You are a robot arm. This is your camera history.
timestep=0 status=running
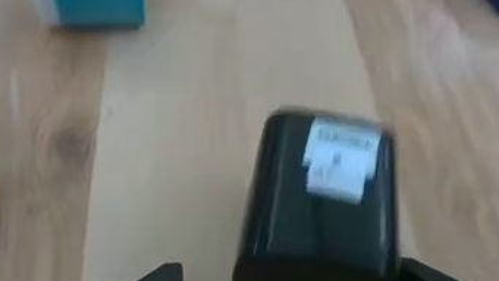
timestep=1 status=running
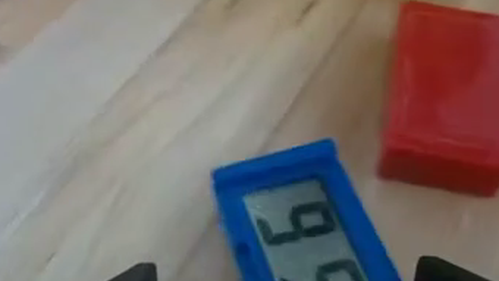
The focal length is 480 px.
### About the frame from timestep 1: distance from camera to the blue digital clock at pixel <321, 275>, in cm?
10.9

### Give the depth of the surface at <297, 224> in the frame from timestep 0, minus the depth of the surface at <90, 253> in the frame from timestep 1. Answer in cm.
-3.6

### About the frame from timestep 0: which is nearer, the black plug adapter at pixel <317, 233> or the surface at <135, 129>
black plug adapter at pixel <317, 233>

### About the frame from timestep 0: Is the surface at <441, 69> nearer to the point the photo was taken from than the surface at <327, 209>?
No.

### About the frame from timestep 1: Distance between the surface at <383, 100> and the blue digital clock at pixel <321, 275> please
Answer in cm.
7.3

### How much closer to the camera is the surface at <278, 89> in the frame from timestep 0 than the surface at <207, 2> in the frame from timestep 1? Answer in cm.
2.5

